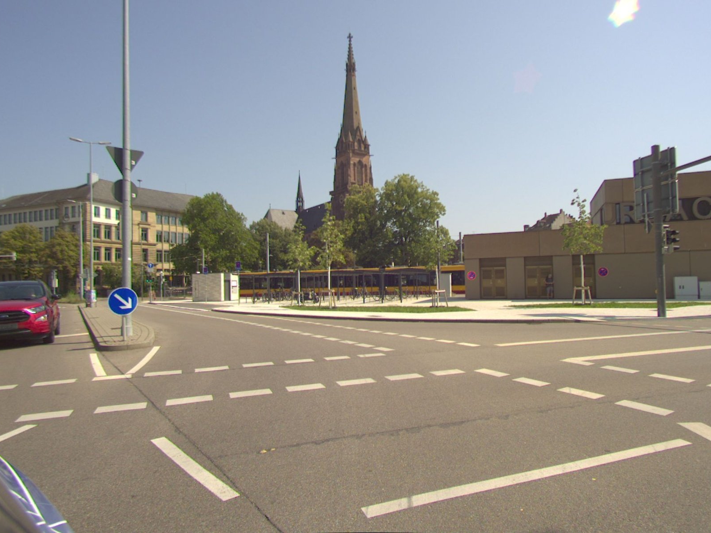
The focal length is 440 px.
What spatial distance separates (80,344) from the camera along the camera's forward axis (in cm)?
1056

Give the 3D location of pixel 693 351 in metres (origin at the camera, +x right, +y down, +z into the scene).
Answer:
(6.15, 1.50, 7.82)

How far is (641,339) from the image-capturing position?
925cm

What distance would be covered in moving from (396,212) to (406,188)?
5.10 m

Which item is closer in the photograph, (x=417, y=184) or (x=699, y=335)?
(x=699, y=335)

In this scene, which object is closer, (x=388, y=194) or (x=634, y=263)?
(x=634, y=263)

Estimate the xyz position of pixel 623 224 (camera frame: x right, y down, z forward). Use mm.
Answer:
(16970, -2620, 27416)

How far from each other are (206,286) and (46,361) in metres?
38.8

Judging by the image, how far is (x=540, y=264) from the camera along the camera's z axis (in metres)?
29.6

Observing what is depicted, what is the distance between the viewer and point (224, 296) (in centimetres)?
4592

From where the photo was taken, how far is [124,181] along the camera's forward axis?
11.0 meters

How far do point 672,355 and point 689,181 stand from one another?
2462 centimetres

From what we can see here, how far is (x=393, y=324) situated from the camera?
14.8 meters

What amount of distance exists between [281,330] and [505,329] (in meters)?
6.28

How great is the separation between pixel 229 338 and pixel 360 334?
320 cm

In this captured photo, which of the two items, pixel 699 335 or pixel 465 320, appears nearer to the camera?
pixel 699 335

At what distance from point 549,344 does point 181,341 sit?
8.11 metres

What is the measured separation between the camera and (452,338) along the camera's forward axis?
33.2 ft

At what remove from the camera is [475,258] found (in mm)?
30982

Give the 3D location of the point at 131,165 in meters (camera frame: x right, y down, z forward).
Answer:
(-5.57, -2.46, 11.28)

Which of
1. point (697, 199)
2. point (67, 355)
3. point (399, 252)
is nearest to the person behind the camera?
point (67, 355)

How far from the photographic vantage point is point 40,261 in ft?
267

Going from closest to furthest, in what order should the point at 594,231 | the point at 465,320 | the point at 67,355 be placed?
the point at 67,355 < the point at 465,320 < the point at 594,231
